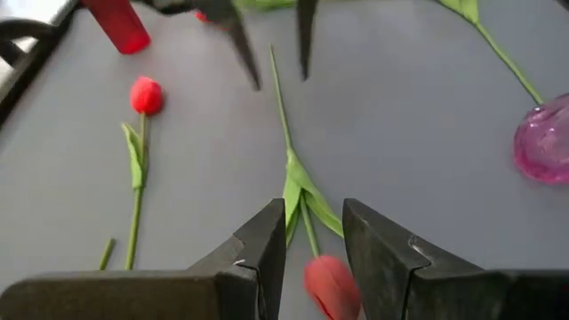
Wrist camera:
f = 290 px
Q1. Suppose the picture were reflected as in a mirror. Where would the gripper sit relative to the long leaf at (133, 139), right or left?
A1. Left

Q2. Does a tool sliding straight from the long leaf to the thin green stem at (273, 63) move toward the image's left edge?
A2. No

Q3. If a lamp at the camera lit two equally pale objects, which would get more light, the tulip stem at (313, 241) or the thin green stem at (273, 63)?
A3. The tulip stem

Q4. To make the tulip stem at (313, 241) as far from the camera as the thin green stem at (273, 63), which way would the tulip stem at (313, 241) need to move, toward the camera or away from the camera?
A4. Away from the camera

